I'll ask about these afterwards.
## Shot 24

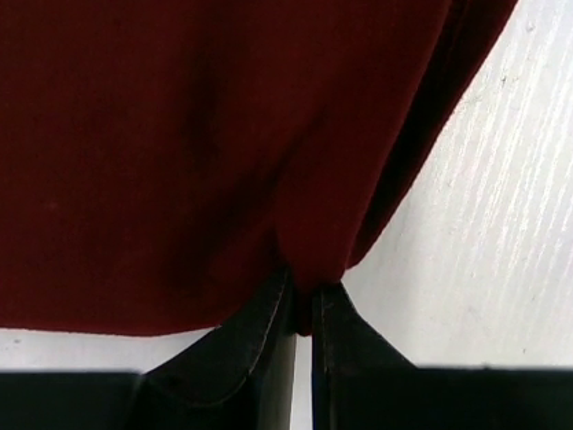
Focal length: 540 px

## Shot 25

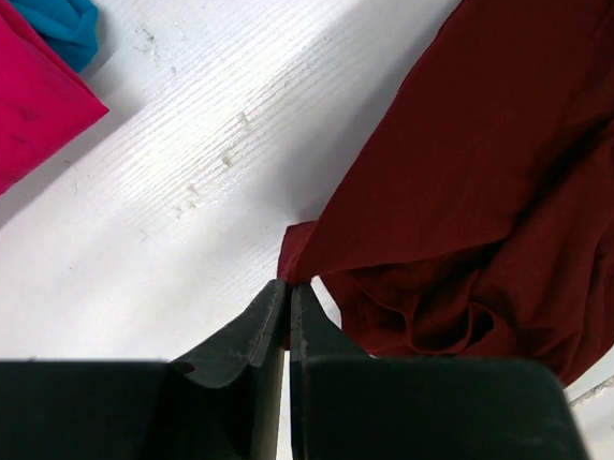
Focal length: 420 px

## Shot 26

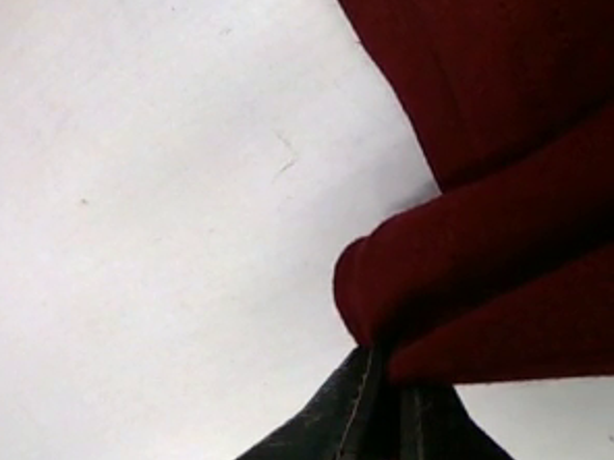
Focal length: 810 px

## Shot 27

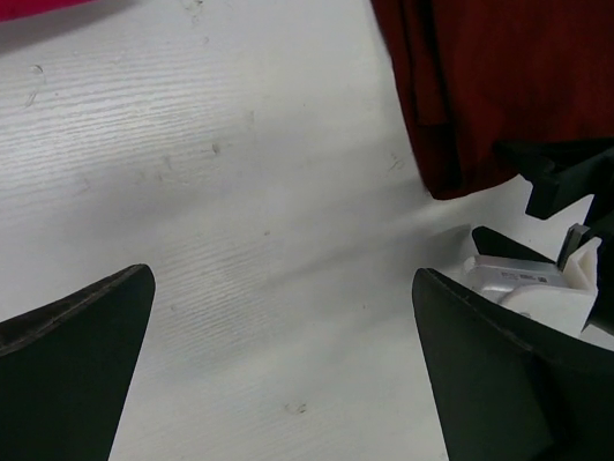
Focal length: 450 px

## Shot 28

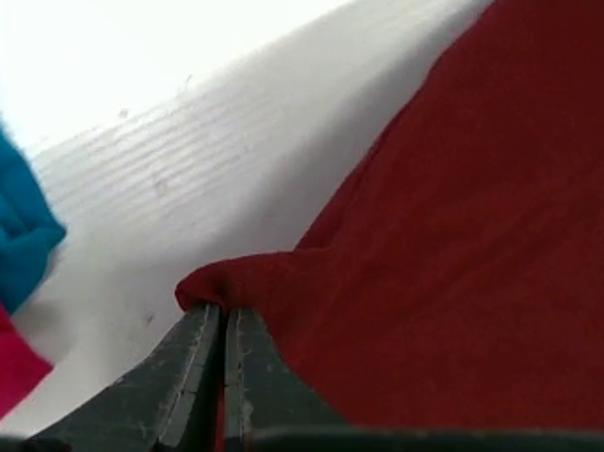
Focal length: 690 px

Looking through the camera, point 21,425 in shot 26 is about 26.0cm away.
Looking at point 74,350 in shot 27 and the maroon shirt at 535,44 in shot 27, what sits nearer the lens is point 74,350 in shot 27.
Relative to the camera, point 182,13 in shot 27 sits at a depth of 25.6cm.
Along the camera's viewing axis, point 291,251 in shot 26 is 17.4cm out.
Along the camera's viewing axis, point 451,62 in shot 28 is 27.6cm out.
